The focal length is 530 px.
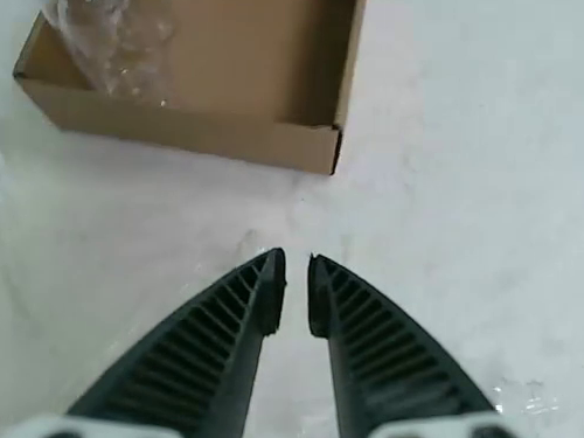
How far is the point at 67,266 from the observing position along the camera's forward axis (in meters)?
0.274

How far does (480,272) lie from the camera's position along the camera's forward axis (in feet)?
0.875

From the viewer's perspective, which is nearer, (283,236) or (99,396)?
(99,396)

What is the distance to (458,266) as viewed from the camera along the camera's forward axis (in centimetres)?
26.8

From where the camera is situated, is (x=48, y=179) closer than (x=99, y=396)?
No

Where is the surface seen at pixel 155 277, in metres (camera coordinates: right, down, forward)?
(-0.068, 0.029, 0.270)

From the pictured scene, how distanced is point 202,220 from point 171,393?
0.197m

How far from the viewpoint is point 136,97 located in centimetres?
30.8

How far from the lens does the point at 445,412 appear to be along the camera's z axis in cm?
8.2

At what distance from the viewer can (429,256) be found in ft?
0.887

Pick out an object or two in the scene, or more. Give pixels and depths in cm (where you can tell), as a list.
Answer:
- capped bottles [113,11]
- box [194,127]: 25.9 cm

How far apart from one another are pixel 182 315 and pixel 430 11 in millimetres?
298

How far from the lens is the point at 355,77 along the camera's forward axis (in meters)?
0.316

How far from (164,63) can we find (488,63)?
19.8cm

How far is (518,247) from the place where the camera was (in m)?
0.272

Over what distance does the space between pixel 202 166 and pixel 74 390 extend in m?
0.127

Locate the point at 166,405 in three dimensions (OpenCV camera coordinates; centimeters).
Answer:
(-2.0, 3.0, 8.7)
